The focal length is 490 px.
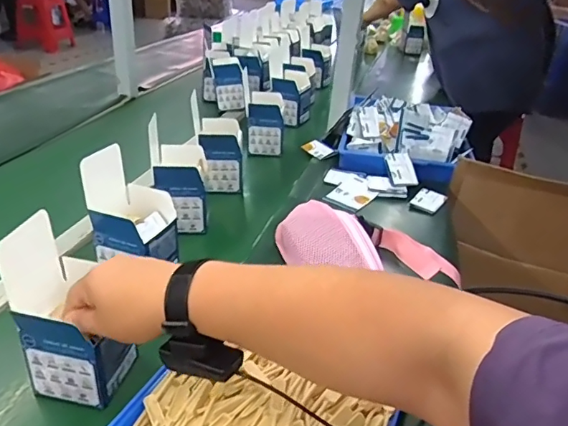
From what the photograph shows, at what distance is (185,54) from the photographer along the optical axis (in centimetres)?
192.3

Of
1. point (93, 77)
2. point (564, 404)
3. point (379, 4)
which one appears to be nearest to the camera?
point (564, 404)

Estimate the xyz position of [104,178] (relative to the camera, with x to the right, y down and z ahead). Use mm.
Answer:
(-233, -45, 642)

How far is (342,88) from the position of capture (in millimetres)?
1148

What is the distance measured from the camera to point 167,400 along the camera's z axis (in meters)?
0.481

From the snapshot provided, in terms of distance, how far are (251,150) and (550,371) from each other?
92.1 centimetres

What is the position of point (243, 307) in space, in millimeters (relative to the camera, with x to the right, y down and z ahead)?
(-31, 73, 382)

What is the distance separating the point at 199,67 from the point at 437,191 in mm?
771

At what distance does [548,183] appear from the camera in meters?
0.908

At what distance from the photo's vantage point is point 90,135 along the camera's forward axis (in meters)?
1.182

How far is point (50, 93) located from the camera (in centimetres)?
140.4

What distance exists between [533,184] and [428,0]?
94.9 cm

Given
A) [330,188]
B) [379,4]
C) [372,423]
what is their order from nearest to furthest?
1. [372,423]
2. [330,188]
3. [379,4]

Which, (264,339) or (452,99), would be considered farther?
(452,99)

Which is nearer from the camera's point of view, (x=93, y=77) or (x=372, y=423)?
(x=372, y=423)

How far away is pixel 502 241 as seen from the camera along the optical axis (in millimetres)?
1009

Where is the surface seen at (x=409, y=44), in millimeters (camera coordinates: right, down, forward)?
(565, -758, 2189)

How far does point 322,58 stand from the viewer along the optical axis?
5.024 feet

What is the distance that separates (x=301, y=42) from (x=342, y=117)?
56.1 centimetres

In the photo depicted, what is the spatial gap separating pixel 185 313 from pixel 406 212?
607 millimetres

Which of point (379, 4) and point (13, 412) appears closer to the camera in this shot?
point (13, 412)

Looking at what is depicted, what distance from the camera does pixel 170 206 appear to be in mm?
686

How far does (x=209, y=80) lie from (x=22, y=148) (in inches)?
19.95
